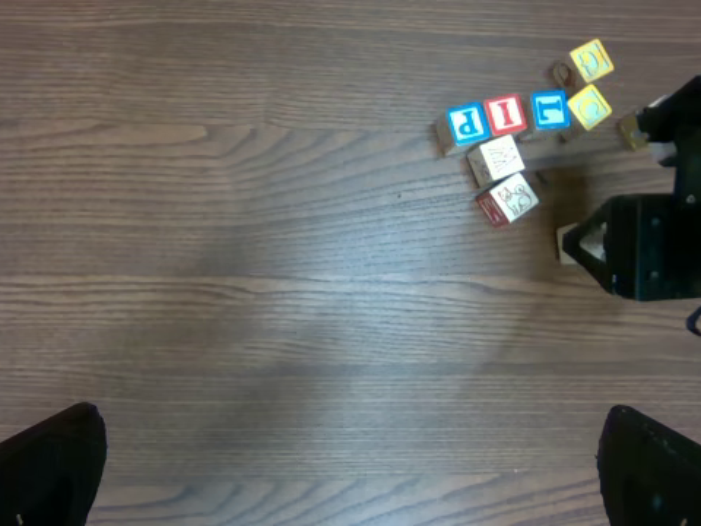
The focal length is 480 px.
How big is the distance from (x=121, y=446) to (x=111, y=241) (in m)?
0.158

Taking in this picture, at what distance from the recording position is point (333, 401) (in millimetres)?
381

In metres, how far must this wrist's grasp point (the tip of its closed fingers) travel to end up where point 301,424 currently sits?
0.300

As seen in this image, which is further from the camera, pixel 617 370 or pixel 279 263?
pixel 617 370

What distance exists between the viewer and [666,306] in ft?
1.376

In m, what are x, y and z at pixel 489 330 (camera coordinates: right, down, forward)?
(0.117, 0.057, 0.400)

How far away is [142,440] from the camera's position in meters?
0.362

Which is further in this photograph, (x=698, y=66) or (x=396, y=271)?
(x=698, y=66)

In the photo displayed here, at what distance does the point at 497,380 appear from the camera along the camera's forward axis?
0.398m

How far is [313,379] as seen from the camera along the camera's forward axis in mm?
380

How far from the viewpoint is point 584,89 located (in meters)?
0.391

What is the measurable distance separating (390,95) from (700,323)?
34.0 centimetres

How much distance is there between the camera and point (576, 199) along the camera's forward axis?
416 mm

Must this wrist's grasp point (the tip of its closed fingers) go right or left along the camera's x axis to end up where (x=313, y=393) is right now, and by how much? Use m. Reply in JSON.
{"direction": "left", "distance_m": 0.028}

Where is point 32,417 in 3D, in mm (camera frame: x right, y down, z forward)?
(-241, 117, 353)

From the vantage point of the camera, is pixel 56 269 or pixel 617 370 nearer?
pixel 56 269

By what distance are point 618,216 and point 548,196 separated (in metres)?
0.115

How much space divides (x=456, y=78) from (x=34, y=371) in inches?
16.38

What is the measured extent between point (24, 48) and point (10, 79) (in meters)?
0.027

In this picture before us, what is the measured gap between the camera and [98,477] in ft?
0.283

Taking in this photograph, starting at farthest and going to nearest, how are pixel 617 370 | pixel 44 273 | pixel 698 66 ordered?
1. pixel 698 66
2. pixel 617 370
3. pixel 44 273

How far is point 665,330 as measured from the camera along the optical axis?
0.418 meters

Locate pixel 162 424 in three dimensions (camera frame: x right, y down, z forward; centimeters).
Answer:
(-14.6, 12.5, 36.4)

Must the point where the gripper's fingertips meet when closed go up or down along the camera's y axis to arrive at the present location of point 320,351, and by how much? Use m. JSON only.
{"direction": "down", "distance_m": 0.037}

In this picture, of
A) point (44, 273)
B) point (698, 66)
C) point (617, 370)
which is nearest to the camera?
point (44, 273)

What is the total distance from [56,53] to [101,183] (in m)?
0.112

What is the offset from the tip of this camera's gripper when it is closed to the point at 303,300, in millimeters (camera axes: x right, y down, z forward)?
(-36, -4, 288)
